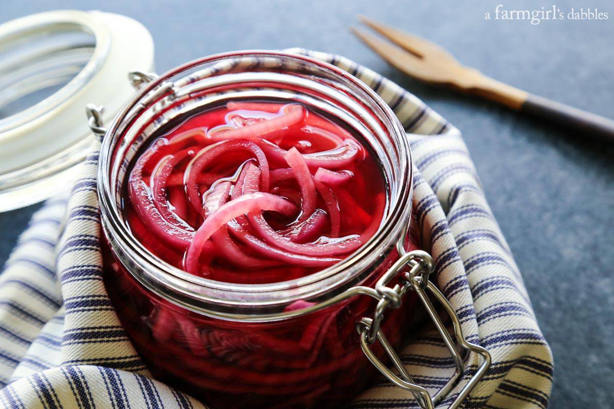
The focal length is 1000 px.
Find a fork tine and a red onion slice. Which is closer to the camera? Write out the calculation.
Fork tine: at (410, 42), depth ~ 48.4 cm
Red onion slice: at (229, 215), depth ~ 28.2 cm
Comparison: 28.2 < 48.4
Closer to the camera: red onion slice
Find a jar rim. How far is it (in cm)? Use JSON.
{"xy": [224, 288], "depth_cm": 27.1}
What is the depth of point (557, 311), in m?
0.393
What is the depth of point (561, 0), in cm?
52.7
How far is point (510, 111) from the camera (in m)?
0.465
